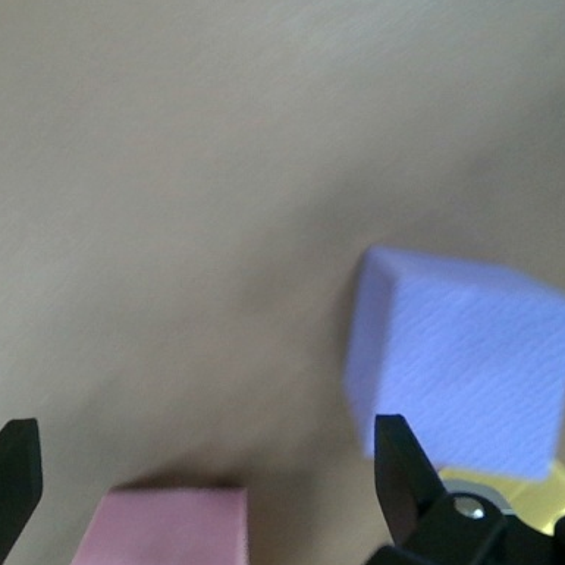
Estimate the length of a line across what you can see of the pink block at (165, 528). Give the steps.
Actual size ≈ 6.5 cm
Edges: (87, 528), (247, 528)
Size in pixels = 247 − 87 = 160 px
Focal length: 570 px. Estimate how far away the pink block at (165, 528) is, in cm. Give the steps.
Distance = focal length × actual size ÷ size in pixels = 570 × 6.5 ÷ 160 = 23.2 cm
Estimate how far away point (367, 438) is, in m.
0.190
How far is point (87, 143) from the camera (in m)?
0.238
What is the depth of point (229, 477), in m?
0.250
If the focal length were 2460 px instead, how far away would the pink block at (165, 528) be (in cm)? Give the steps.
Distance = focal length × actual size ÷ size in pixels = 2460 × 6.5 ÷ 160 = 99.9 cm
